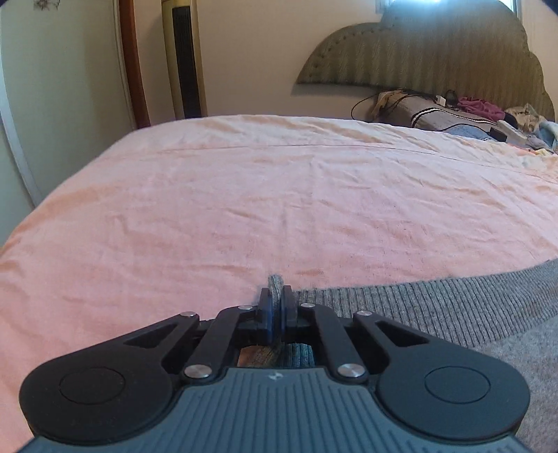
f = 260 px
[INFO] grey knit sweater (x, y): (435, 307)
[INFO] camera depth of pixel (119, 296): 6.2 in
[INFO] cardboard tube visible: no
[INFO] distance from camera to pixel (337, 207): 9.2 in
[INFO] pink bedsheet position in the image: (279, 194)
